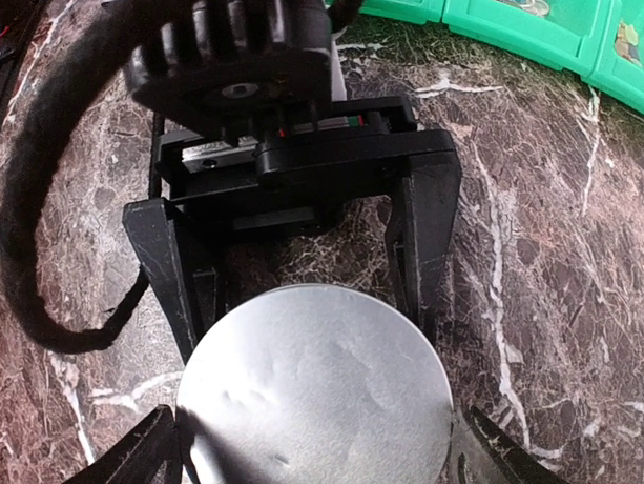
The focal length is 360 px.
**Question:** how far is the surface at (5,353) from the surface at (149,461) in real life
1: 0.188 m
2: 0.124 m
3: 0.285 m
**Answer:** 1

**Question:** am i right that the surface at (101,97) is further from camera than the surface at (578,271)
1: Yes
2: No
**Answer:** 1

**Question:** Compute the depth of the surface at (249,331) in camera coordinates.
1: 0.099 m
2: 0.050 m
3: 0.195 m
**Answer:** 1

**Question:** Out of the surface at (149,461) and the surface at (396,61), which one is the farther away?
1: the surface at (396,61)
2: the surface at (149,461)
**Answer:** 1

